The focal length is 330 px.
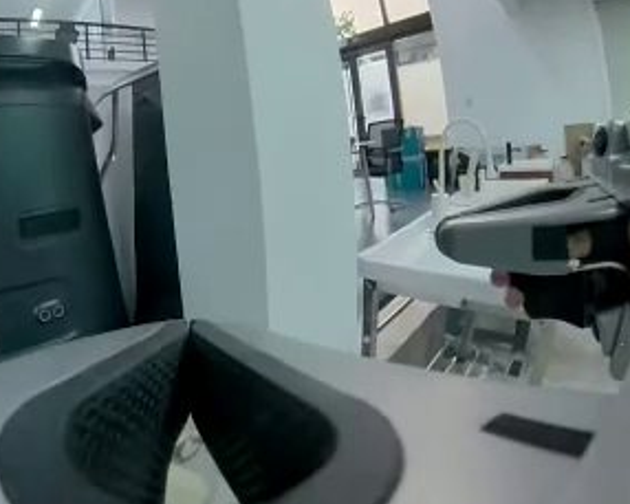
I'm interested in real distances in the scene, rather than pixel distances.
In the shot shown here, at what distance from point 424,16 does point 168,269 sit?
568.9cm

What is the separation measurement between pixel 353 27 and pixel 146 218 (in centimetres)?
610.3

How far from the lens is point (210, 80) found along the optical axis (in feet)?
1.290

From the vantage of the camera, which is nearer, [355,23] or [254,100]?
[254,100]

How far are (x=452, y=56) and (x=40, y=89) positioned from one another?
515.3cm

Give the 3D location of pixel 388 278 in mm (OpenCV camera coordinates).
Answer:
(181, 67, 889)

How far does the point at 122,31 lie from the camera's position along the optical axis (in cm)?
416.4

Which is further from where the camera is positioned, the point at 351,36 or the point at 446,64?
the point at 351,36

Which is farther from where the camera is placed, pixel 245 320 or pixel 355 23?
pixel 355 23

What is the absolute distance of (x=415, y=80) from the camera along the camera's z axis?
5.204 m

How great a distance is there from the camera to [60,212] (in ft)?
1.540

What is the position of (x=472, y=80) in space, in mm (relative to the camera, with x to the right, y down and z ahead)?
(2265, -2117, 4251)

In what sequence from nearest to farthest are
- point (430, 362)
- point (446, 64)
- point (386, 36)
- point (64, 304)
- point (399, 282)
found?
point (64, 304)
point (399, 282)
point (430, 362)
point (446, 64)
point (386, 36)

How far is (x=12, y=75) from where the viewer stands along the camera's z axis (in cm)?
33.1

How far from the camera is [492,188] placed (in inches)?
65.36

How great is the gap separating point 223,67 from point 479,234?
1.131ft

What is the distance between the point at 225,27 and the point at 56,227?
44.9 centimetres

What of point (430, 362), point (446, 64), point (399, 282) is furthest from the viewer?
point (446, 64)

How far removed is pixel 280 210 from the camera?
429mm

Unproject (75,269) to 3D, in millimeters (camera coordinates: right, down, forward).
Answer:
(-423, 57, 514)

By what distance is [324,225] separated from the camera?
50.9 centimetres

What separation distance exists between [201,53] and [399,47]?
19.280 feet

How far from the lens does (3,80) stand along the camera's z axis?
0.324 m
